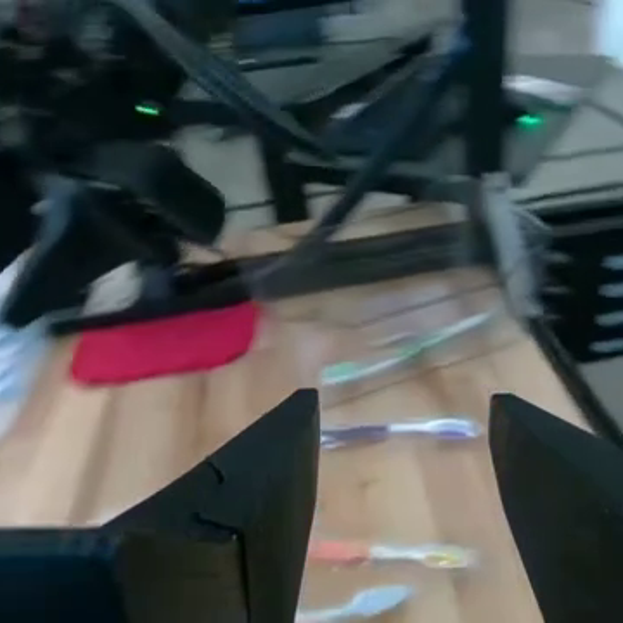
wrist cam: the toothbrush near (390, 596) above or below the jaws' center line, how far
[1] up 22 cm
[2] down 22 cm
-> 2
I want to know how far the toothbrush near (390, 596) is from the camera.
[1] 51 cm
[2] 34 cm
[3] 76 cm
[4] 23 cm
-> 2
